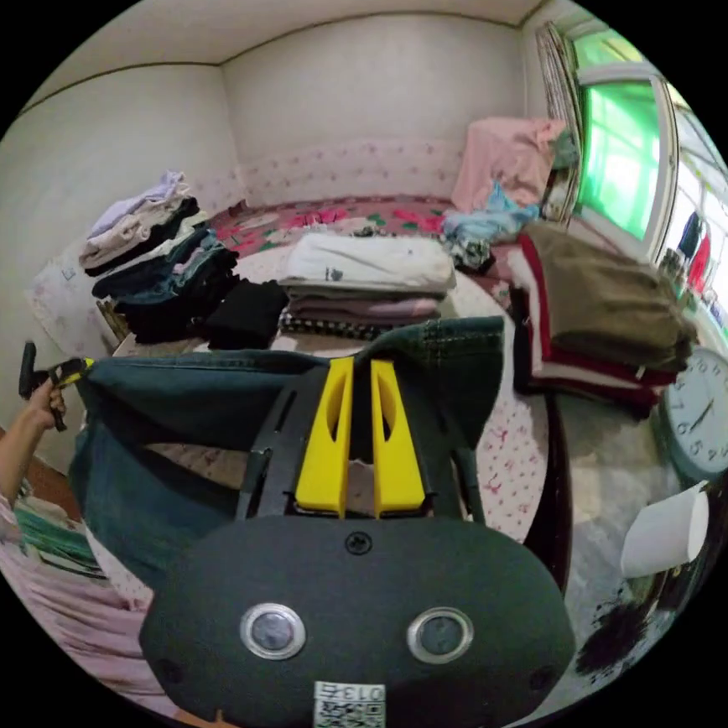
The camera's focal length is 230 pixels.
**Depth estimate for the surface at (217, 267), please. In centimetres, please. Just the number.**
61.6

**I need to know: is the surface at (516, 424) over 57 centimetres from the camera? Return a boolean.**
false

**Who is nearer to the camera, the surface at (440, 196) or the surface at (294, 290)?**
surface at (294, 290)

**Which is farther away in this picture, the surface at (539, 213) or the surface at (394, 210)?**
surface at (394, 210)

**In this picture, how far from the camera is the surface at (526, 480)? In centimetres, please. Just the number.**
31.2

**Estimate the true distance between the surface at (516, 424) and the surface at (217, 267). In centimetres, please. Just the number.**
88.7

